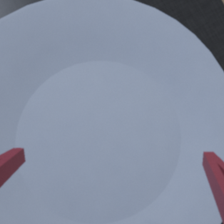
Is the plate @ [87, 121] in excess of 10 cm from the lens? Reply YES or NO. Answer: YES
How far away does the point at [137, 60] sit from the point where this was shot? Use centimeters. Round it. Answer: Close to 24 cm.
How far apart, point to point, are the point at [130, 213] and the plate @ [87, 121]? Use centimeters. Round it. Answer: Roughly 9 cm.
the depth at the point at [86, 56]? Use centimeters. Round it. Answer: It's roughly 24 cm from the lens.
